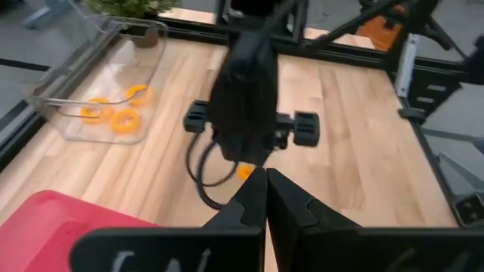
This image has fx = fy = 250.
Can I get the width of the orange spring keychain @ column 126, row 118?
Around 5.5 cm.

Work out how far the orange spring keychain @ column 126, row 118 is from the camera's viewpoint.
Around 46.0 cm.

